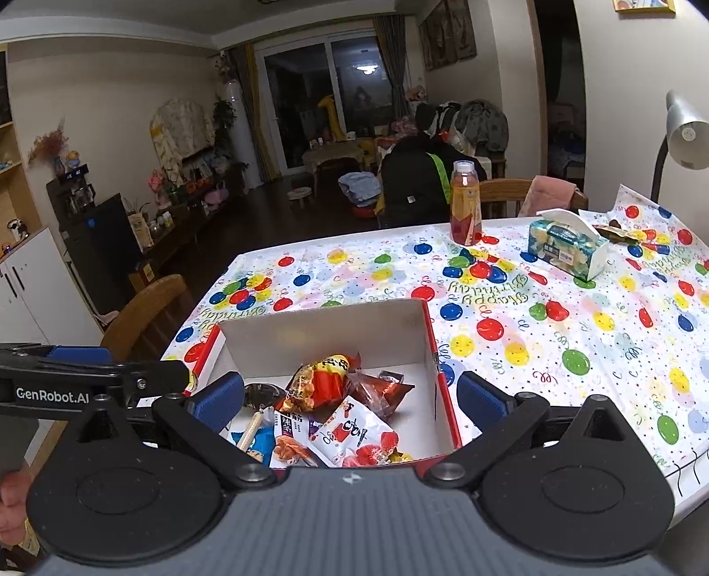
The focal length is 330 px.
- Say the depth of pixel (579, 75).
(A) 597 centimeters
(B) 272 centimeters
- (B)
- Say the depth of pixel (278, 55).
(A) 398 centimeters
(B) 248 centimeters
- (A)
- Say the depth of pixel (327, 217).
(A) 71 centimeters
(B) 147 centimeters
(C) 304 centimeters
(D) 630 centimeters
- (C)
- Say the depth of pixel (405, 430).
(A) 20 centimeters
(B) 68 centimeters
(C) 37 centimeters
- (C)
- Say the depth of pixel (137, 309).
(A) 71 centimeters
(B) 117 centimeters
(C) 192 centimeters
- (A)
- Say the depth of pixel (186, 147).
(A) 328 centimeters
(B) 2140 centimeters
(C) 612 centimeters
(D) 1145 centimeters
- (A)
- If I'm looking through this camera, how far away is pixel (431, 72)?
(A) 350 centimeters
(B) 180 centimeters
- (A)
